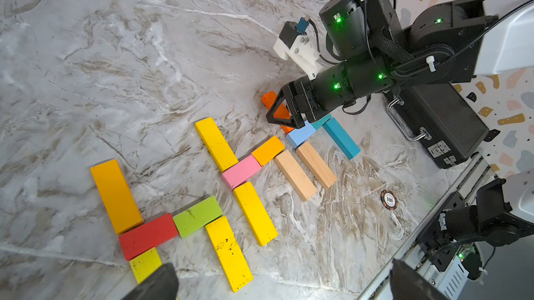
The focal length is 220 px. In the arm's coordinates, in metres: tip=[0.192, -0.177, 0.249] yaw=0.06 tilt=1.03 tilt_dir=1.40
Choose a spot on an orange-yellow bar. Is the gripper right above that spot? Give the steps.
Orange-yellow bar: at (115, 195)
Where the gripper would land: (220, 278)
Gap right in the picture ≈ -0.144 m
Gap up in the picture ≈ 0.088 m
Picture right, in the arm's axes = (cos(yaw), sin(yaw)) = (cos(0.06), sin(0.06)) = (0.998, 0.060)
Picture up, in the arm's axes = (-sin(yaw), cos(yaw)) = (-0.060, 0.998)
Move = gap right * picture right + gap up * picture up = -0.144 * (0.998, 0.060) + 0.088 * (-0.060, 0.998) = (-0.149, 0.079) m
Target = tip + move = (0.192, -0.177) + (-0.149, 0.079) = (0.043, -0.098) m
Distance to move = sqrt((-0.149)^2 + 0.079^2) = 0.169 m
Lined up (within 0.02 m)? 0.169 >= 0.02, so no
